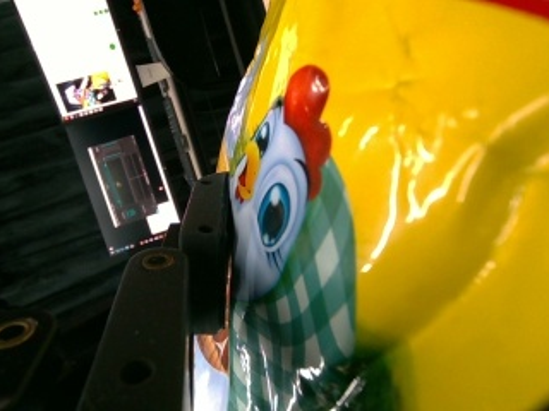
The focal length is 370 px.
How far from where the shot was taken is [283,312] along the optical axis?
7.9 cm

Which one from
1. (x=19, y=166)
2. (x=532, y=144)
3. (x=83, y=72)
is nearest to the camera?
(x=532, y=144)

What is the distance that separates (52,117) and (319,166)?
2.246 meters

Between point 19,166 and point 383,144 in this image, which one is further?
point 19,166

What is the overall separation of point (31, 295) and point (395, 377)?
2.472 meters

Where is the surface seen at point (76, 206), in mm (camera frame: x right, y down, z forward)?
(-1106, 5, 2004)

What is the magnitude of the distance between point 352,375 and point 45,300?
2449 millimetres

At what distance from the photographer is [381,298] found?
6.1cm

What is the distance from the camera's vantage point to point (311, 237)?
7.3 cm

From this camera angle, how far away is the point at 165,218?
173.1 cm

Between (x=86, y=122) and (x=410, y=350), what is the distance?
1828 mm

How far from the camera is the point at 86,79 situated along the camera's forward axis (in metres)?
1.574

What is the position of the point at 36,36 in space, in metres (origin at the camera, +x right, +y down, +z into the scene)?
(-1.000, -0.712, 1.493)

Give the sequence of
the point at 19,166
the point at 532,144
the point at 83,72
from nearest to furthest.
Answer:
the point at 532,144
the point at 83,72
the point at 19,166

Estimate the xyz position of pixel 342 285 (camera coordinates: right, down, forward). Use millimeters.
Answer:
(12, 14, 66)

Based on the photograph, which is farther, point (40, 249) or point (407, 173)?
point (40, 249)

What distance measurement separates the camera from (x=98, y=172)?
1671 millimetres

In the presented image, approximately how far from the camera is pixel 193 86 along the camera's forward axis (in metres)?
1.177

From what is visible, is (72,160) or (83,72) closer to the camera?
(83,72)

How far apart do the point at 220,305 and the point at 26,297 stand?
2.445 metres

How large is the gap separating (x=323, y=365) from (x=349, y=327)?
11mm

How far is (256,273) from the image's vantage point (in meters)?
0.087

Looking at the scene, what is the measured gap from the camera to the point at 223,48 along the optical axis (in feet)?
4.340
